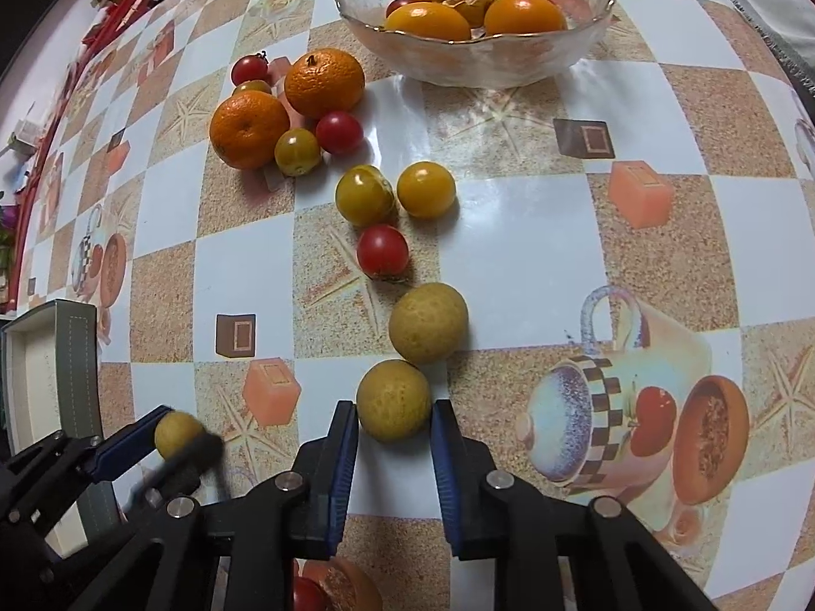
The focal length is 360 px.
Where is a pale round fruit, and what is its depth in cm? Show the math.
Location: (428, 324)
Edges: (389, 333), (467, 312)
Size in pixels = sqrt((467 - 389)^2 + (333 - 312)^2) = 81 px
Real size ≈ 2.6 cm
Distance from the camera = focal length * real size / size in pixels = 360 * 2.6 / 81 = 11.6 cm
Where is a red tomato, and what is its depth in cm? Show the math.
Location: (382, 244)
Edges: (381, 224), (383, 276)
Size in pixels = sqrt((383 - 381)^2 + (276 - 224)^2) = 52 px
Real size ≈ 1.9 cm
Distance from the camera = focal length * real size / size in pixels = 360 * 1.9 / 52 = 13.2 cm
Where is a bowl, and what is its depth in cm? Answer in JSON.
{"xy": [415, 59], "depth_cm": 10.5}
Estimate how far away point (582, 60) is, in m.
0.12
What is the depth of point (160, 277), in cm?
17.6
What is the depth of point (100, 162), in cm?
22.4
